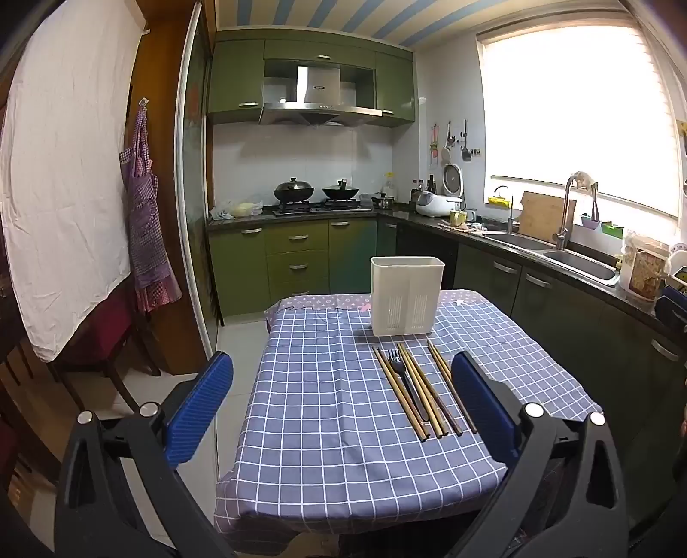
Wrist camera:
Between the spot at pixel <428, 155> and the spot at pixel <223, 266>, what's closest to the camera?
That's the spot at pixel <223, 266>.
Check whether the distance from the camera to the spot at pixel <205, 214> is below 0.7 m.
No.
Need depth of the spot at pixel <147, 383> from the camera.
Close to 1.2 m.
What is the distance between the camera and the spot at pixel <499, 279>?
About 1.0 m from the camera.
What's the distance between the spot at pixel <430, 253> and the spot at pixel <147, 383>?
1.9 m
Estimate how far from the lens the spot at pixel <146, 385> is.
About 1.2 m.
